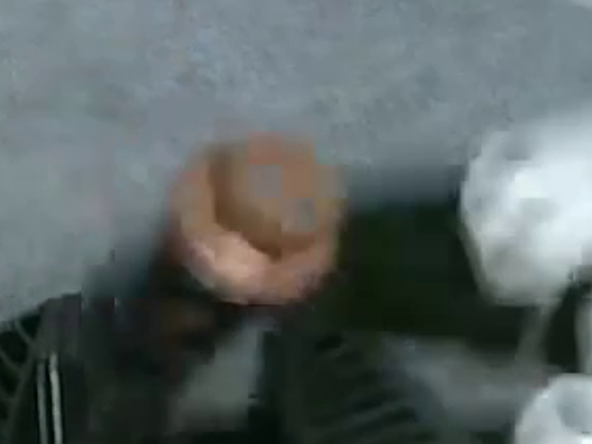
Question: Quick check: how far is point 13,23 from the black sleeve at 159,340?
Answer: Somewhere around 32.9 cm.

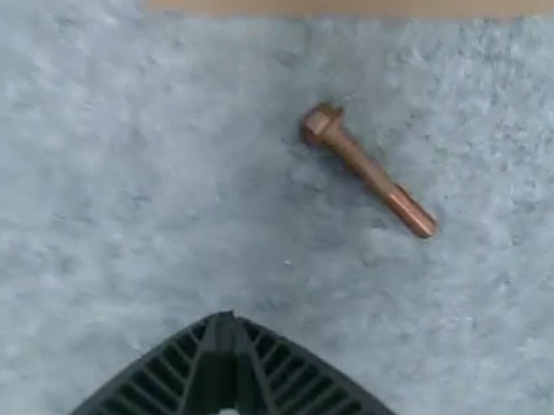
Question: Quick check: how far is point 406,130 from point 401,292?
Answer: Somewhere around 7.2 cm.

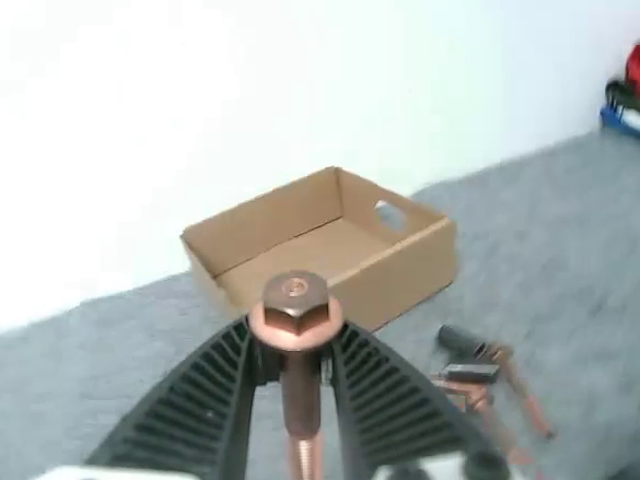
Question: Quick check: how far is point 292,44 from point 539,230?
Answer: Somewhere around 31.3 cm.

